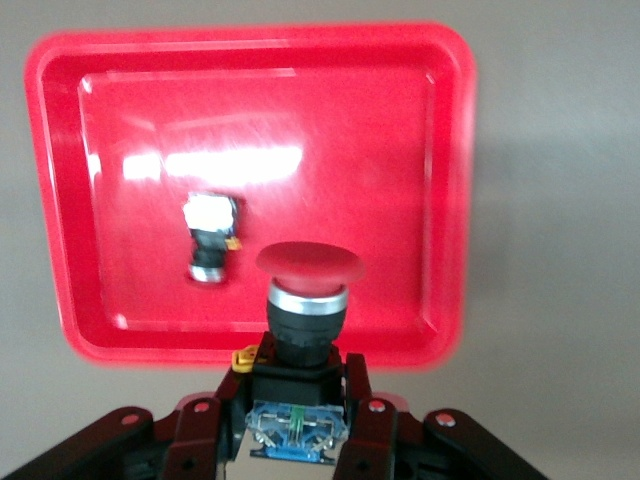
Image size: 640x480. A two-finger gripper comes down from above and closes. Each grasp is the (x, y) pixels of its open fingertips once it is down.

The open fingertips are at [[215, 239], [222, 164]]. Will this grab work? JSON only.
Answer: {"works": false, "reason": "finger_hits_object"}

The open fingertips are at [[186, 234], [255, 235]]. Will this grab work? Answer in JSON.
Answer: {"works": true}

